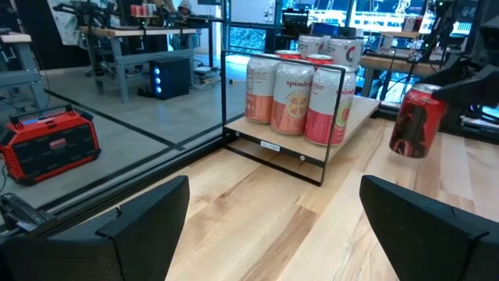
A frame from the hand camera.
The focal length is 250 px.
**Question:** Which way would a fan aimed from the white Spindrift can seen at <321, 113> at the red can seen at <422, 113> push the air, left or right as seen by the camera?
**Answer:** right

**Question:** An arrow in the image starts at the white Spindrift can seen at <321, 113> and ends at the red can seen at <422, 113>. Ignoring vertical movement, which way does it point, right or left?
**Answer:** right

